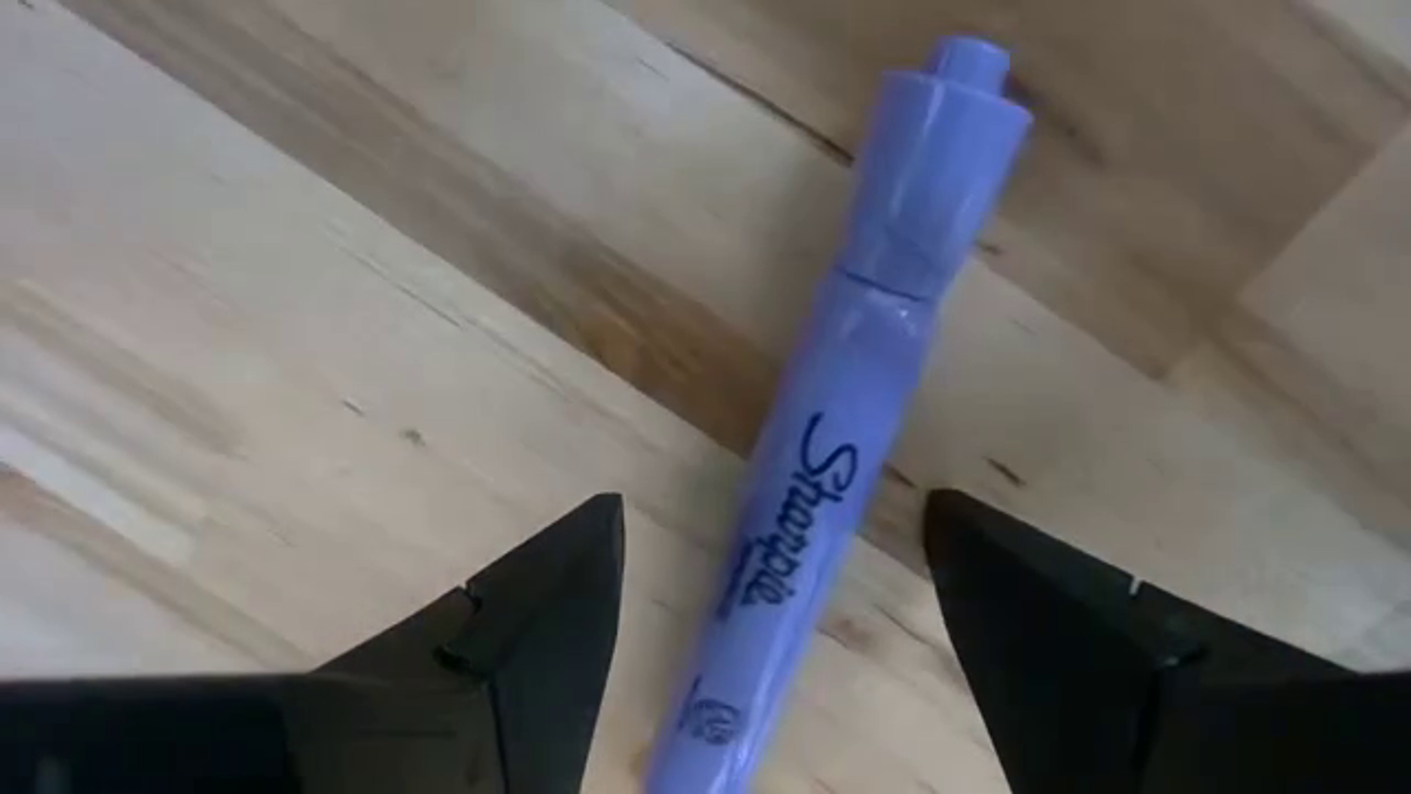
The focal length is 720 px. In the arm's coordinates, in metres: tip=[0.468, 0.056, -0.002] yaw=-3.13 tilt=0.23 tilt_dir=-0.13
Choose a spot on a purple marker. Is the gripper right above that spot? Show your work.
Purple marker: pixel (827, 451)
Going straight down, the gripper lands at: (787, 520)
Gap right in the image ≈ 0.006 m
Gap up in the image ≈ 0.017 m
Image right, in the arm's axes = (cos(yaw), sin(yaw)) = (cos(-3.13), sin(-3.13)) = (-1.000, -0.012)
Image up, in the arm's axes = (-sin(yaw), cos(yaw)) = (0.012, -1.000)
Move = gap right × image right + gap up × image up = 0.006 × (-1.000, -0.012) + 0.017 × (0.012, -1.000) = (-0.006, -0.017) m
Goal = tip + move = (0.468, 0.056) + (-0.006, -0.017) = (0.462, 0.039) m
Length of the move = √((-0.006)² + (-0.017)²) = 0.018 m
Lined up (within 0.02 m)? 0.018 < 0.02, so yes
